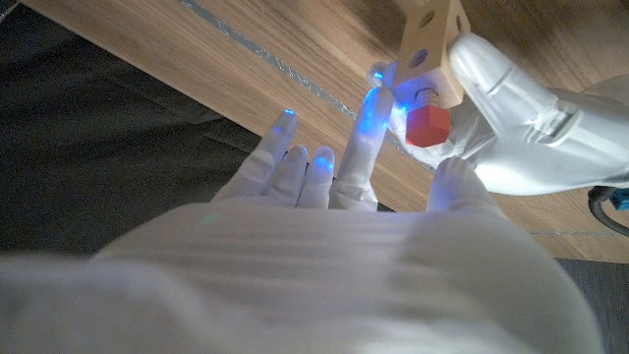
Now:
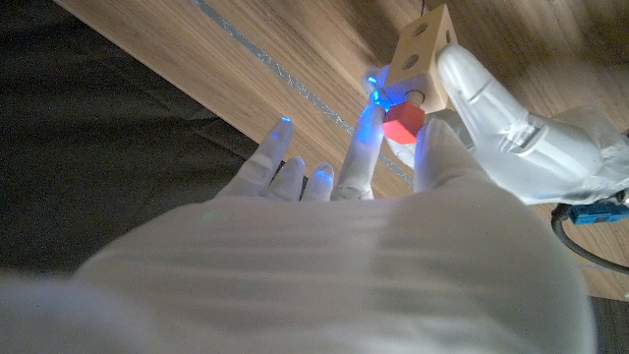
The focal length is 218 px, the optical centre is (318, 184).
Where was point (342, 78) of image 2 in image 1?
[344, 65]
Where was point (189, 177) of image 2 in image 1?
[202, 180]
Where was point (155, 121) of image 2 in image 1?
[164, 129]
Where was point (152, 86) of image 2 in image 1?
[157, 94]
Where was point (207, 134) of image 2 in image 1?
[216, 135]
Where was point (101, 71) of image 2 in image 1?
[108, 85]
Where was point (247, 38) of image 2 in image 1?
[243, 36]
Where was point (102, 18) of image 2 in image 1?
[102, 32]
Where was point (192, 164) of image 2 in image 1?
[203, 167]
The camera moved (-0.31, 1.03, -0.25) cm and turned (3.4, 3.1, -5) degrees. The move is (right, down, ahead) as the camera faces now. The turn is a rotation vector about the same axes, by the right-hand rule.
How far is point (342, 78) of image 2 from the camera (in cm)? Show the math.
Match in image 1: (344, 65)
Lens distortion: small, but non-square pixels can throw off triangulation
Depth ≈ 31.8 cm
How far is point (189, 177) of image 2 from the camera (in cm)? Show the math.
Match in image 1: (202, 180)
Lens distortion: small
With the camera's turn undone = (202, 180) rotated by (-3.4, -3.1, 5) degrees = (187, 182)
Disparity in y = 182 − 177 = 5 px, too small to triangulate
Depth ≈ 48.2 cm
